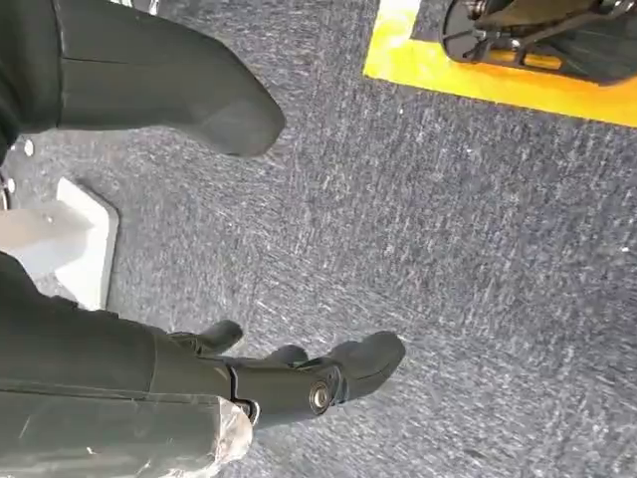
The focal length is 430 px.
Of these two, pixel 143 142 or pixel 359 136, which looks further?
pixel 143 142

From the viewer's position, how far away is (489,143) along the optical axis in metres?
0.650

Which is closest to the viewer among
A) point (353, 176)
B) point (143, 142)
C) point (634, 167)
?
point (634, 167)

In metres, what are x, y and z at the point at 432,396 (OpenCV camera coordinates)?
(0.192, 0.269, 0.745)

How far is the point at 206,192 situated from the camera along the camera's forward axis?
38.30 inches

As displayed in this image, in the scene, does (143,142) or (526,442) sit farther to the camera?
(143,142)

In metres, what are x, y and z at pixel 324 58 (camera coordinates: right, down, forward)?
(0.010, -0.324, 0.776)

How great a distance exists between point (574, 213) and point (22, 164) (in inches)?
64.32

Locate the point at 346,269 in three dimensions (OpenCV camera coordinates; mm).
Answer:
(50, 56, 804)

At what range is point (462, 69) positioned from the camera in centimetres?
65.4

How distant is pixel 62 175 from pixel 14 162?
1.119 feet

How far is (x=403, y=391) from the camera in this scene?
2.532 feet

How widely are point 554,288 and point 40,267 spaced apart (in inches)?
46.00

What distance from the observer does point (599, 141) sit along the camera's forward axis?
578 mm

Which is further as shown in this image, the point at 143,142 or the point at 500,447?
the point at 143,142

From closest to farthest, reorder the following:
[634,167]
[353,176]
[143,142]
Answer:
[634,167], [353,176], [143,142]

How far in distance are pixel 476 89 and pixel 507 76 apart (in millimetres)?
43

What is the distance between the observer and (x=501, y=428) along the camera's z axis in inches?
27.13

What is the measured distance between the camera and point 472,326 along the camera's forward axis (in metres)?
0.694

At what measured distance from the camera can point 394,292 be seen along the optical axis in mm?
758

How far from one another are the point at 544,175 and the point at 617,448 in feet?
1.261

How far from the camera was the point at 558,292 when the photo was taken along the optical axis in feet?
2.046

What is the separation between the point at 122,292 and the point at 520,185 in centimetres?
104.5
